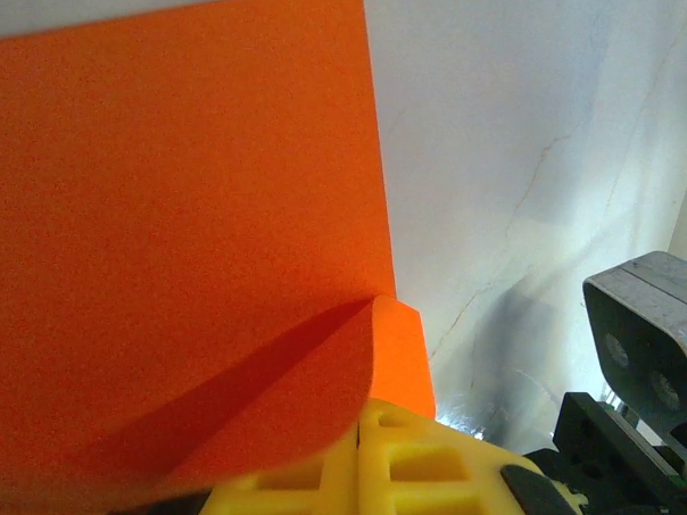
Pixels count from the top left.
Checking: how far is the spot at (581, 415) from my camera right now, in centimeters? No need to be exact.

16

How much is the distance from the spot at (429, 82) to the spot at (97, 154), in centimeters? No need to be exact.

6

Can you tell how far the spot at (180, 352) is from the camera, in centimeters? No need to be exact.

6

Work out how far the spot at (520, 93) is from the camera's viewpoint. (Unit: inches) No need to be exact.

4

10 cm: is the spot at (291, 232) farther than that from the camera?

No

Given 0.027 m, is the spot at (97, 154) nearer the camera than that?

No

